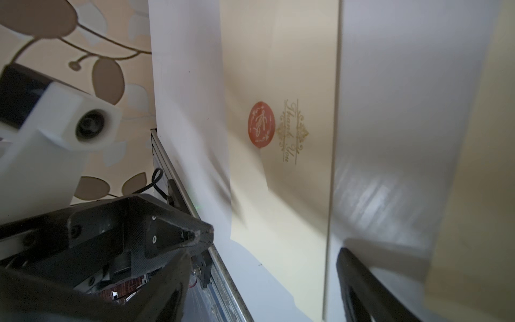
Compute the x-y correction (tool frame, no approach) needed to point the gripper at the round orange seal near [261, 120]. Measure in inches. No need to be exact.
0 in to the left / 2 in up
